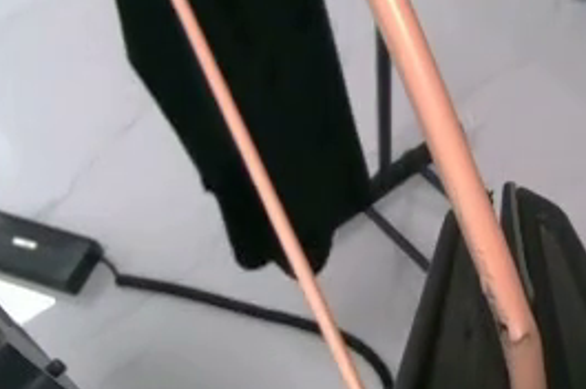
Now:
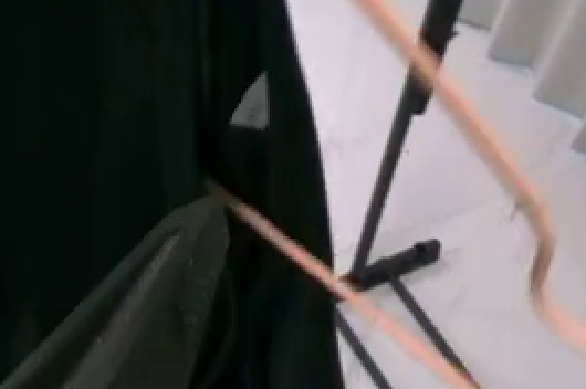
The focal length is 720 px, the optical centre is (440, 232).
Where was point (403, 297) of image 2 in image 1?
[433, 185]
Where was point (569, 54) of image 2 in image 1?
out of view
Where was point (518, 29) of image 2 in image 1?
out of view
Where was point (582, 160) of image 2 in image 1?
out of view
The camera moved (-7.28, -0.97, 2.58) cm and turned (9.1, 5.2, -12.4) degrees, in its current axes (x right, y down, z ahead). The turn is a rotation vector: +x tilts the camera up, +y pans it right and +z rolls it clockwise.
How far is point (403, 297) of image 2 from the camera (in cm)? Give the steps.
Match in image 1: (433, 185)
Lens distortion: small
Corrected for the turn = (433, 185) rotated by (-9.1, -5.2, 12.4) degrees = (366, 291)
Parallax in x = 366 − 403 = -37 px
Pixels from centre = 366 − 440 = -74 px
Depth = (focal length × move right − pixels from centre × move ahead) / parallax = (720 × (-7.28) − (-74) × 2.58) / (-37) = (-5241.6 − (-190.92)) / (-37) = -5050.68 / (-37) = 136.5 cm
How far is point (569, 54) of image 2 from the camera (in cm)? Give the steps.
Match in image 1: out of view, so can't triangulate
Depth ≈ 174.2 cm
